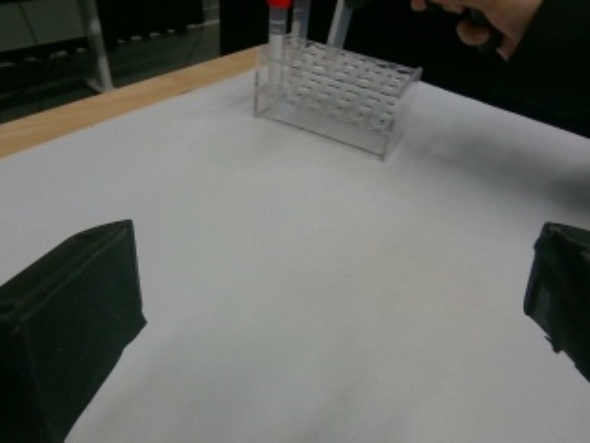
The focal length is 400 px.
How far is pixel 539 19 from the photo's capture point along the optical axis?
30.8cm

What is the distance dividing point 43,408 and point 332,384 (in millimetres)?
185

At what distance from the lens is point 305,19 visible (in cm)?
42.7

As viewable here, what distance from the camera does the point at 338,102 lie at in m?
0.399

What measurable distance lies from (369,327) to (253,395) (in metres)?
0.085

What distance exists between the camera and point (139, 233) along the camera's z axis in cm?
29.8

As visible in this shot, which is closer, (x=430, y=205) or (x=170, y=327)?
(x=170, y=327)

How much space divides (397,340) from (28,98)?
6.314 feet

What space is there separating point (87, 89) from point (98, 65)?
167 mm

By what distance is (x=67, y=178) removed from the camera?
0.336 metres

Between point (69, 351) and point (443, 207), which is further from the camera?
point (443, 207)

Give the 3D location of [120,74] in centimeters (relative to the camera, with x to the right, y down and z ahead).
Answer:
(-84.6, -71.2, 193.8)

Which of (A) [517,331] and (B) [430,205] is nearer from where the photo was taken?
(A) [517,331]

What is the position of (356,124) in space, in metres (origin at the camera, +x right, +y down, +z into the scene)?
(0.063, -0.098, 0.407)

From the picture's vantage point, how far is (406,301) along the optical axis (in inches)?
10.78

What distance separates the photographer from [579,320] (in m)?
0.074

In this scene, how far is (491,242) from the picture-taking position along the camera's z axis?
0.328 meters

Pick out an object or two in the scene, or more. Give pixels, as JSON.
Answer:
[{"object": "clear rack", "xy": [338, 87]}]
